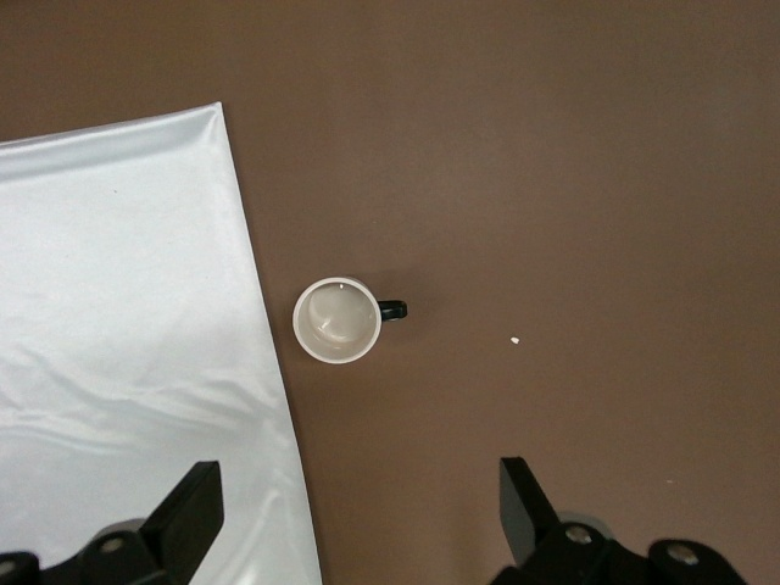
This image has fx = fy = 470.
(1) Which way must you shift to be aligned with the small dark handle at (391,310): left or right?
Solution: Aligning the TCP with the small dark handle at (391,310) requires a shift to the right.
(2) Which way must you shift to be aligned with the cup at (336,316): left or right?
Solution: Aligning the TCP with the cup at (336,316) requires a shift to the left.
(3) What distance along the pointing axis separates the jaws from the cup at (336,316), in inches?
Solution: The approach-axis offset between the TCP and the cup at (336,316) is 17.0 inches.
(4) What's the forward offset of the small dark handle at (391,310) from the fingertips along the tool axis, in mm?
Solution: Only counting the approach direction, the small dark handle at (391,310) is forward of the fingertip plane by 378 millimetres.
